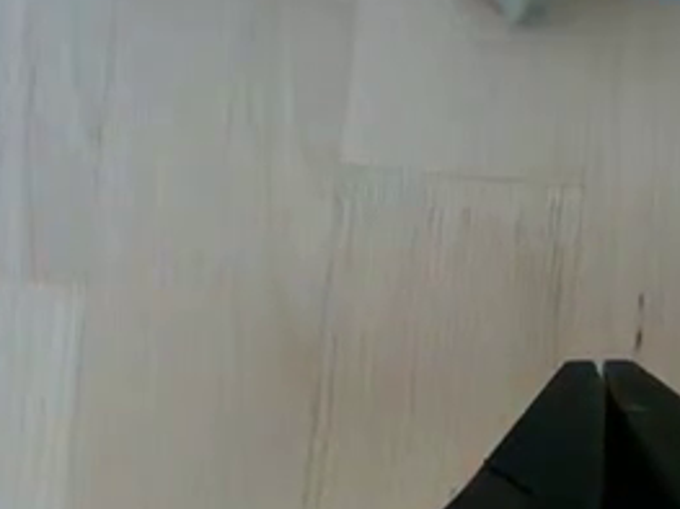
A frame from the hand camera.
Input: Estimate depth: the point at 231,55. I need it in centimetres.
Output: 16.8 cm
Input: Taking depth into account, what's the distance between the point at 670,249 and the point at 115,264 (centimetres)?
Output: 10.6 cm
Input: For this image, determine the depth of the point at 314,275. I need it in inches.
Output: 6.5 in
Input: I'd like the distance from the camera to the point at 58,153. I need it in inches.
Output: 6.9 in
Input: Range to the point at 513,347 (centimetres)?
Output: 15.6 cm
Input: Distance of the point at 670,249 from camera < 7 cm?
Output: no
